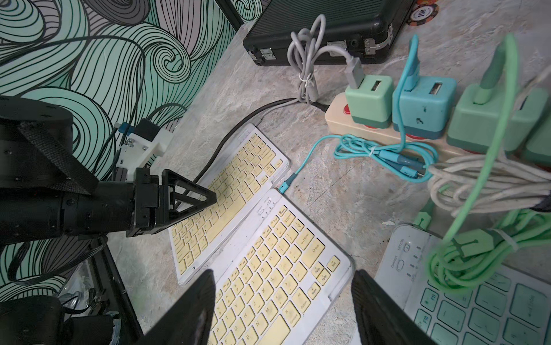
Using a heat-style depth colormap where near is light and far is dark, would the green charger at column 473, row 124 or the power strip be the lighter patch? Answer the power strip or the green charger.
The green charger.
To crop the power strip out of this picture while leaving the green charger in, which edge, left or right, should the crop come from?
Left.
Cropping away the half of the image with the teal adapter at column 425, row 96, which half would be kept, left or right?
Left.
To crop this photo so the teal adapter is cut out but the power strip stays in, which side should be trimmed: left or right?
Right.
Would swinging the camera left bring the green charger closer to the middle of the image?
No.
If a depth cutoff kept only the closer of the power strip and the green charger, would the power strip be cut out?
Yes.
